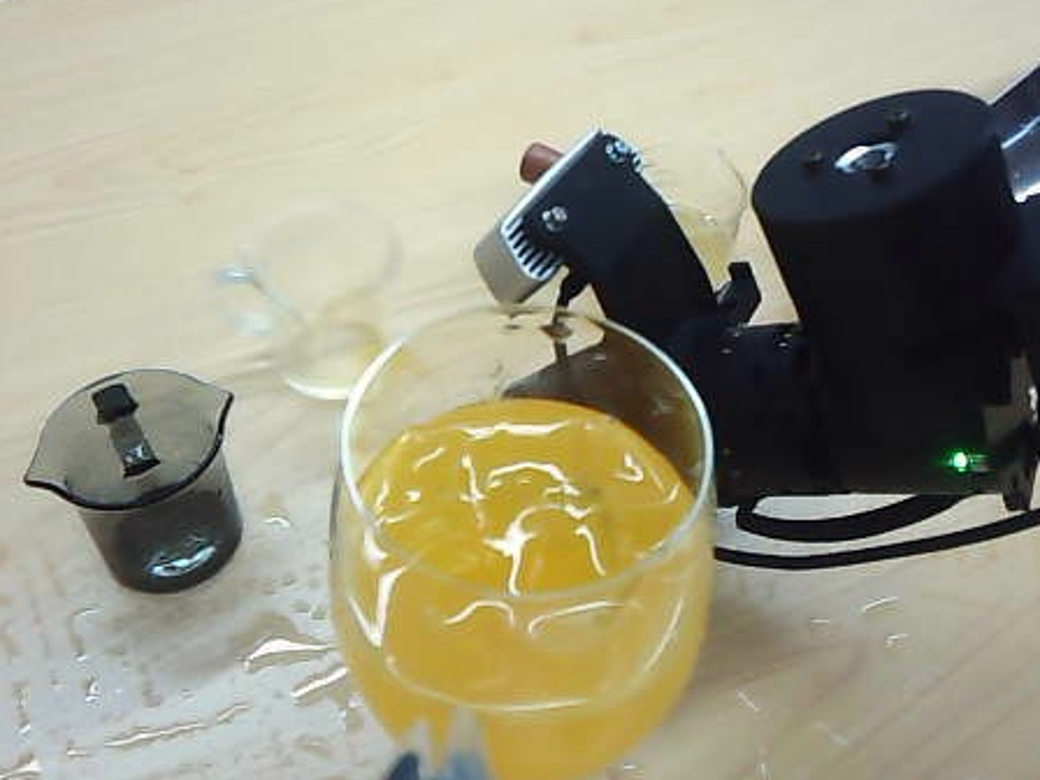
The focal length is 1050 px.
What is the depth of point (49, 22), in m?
0.627
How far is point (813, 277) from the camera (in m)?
0.272
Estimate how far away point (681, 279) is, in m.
0.342
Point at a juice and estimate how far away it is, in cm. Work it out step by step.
Position in the image: (509, 595)
Endpoints: (335, 594), (706, 594)
Apparent size = 706 − 335 = 371 px
Actual size ≈ 7.2 cm
Distance = focal length × actual size ÷ apparent size = 1050 × 7.2 ÷ 371 = 20.4 cm
